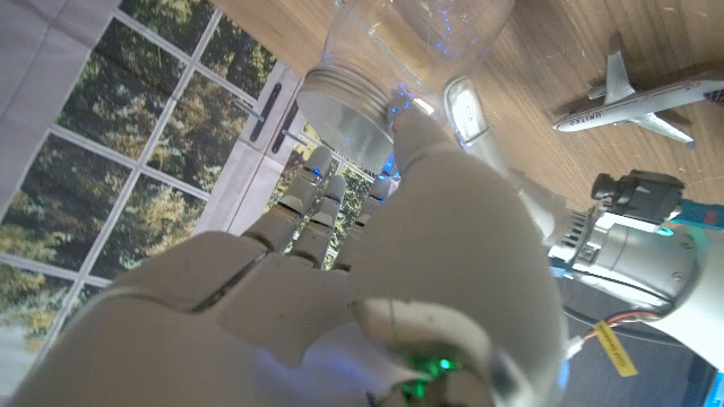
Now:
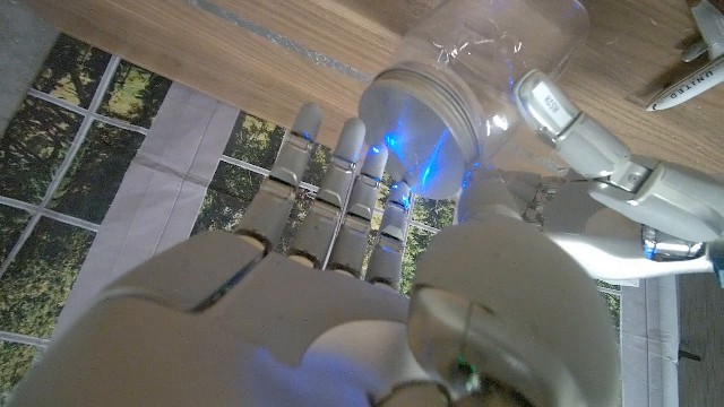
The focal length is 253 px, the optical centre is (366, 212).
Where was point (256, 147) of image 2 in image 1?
[171, 17]
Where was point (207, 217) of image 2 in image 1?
[90, 91]
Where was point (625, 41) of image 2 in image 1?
[559, 60]
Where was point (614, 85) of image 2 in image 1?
[540, 96]
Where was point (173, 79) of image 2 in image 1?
out of view
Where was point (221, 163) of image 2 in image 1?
[114, 22]
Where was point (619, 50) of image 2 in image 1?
[553, 66]
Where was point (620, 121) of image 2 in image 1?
[534, 128]
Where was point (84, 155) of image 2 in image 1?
out of view
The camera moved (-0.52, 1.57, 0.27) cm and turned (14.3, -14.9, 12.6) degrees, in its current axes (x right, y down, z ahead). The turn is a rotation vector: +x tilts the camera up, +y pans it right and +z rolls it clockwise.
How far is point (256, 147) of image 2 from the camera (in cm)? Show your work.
In image 1: (171, 17)
Lens distortion: small, but non-square pixels can throw off triangulation
Estimated depth ≈ 55.9 cm
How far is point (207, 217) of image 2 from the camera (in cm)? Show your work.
In image 1: (90, 91)
Lens distortion: small, but non-square pixels can throw off triangulation
Estimated depth ≈ 51.6 cm
